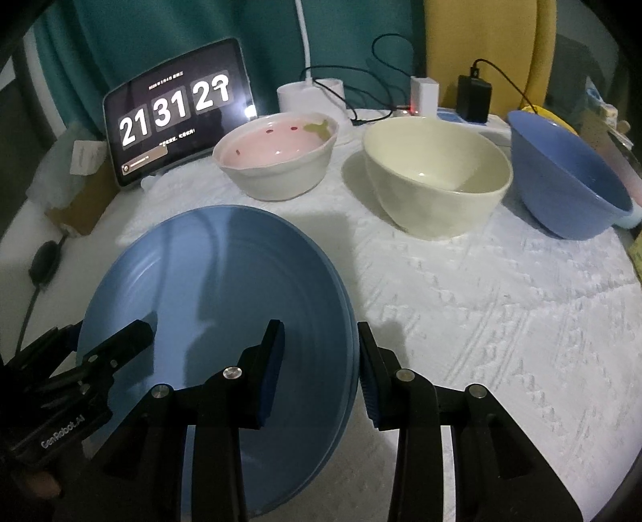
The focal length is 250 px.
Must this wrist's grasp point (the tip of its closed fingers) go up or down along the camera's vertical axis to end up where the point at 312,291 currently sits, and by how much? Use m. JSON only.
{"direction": "up", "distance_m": 0.021}

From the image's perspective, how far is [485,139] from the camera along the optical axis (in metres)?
0.156

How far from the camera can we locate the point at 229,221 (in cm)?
16.1

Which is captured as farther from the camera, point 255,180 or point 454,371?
point 255,180

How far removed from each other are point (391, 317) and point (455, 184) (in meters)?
0.148

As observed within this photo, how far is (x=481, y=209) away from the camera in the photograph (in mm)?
129

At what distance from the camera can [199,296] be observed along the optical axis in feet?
0.521

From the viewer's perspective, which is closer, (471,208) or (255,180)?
(471,208)

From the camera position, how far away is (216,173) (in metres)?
0.285

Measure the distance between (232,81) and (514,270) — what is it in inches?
15.84

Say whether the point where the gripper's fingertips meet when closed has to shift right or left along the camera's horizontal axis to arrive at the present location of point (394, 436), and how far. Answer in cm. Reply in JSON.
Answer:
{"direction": "right", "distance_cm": 4.1}

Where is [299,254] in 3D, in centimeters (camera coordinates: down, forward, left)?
(-0.4, 13.7, 1.0)

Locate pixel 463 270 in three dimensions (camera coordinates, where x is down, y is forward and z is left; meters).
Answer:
(0.007, 0.163, -0.109)

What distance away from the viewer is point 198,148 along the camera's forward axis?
0.300 m

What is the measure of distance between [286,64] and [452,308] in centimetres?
39.0

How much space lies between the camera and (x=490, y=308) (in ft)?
0.463

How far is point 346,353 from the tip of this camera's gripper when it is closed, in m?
0.033

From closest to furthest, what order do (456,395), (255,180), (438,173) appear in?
(456,395) < (255,180) < (438,173)

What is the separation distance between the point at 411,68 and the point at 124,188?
493 mm

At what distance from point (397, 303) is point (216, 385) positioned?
0.404 ft

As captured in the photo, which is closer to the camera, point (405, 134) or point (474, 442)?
point (474, 442)

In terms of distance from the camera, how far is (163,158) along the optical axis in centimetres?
29.1

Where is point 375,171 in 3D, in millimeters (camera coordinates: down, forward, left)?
(-59, 150, -38)

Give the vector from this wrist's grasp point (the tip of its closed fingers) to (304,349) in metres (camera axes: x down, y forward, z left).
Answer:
(0.008, -0.010, 0.008)

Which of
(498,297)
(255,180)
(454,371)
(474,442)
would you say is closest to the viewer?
(474,442)

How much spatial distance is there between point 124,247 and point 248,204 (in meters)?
0.163

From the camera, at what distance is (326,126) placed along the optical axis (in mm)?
223
